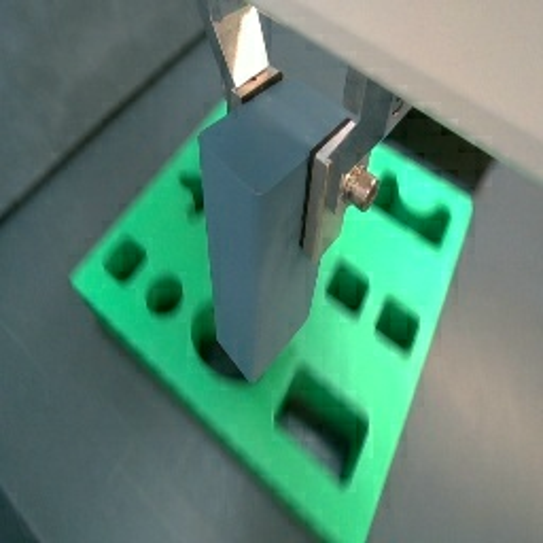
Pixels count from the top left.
Order pixel <39, 300> and pixel <397, 527> by distance to the camera: which is closest? -> pixel <397, 527>
Ranking pixel <181, 117> and pixel <151, 274> by distance from the camera, which comes out farther? -> pixel <181, 117>
Need depth of pixel <380, 119> from the camera. (Unit: cm) No need to be exact. -> 10
Where along the depth axis is pixel <304, 429>, counting from the camera, in cm? No need to be exact. -> 25
How far would I have to move to get from pixel <397, 527> to pixel <181, 117> in a straight line, in cm? No need to be exact. -> 36
